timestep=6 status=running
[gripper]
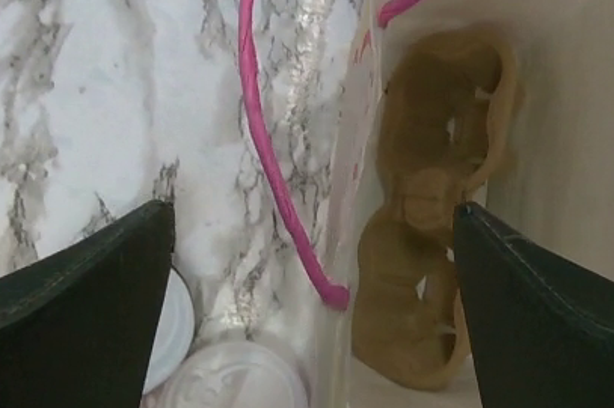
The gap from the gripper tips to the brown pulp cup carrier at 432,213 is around 0.22 metres.
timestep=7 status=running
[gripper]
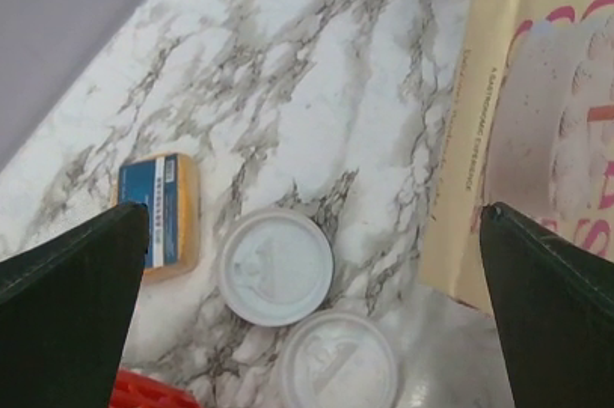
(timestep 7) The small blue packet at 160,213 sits 0.39 metres from the gripper's fingertips.
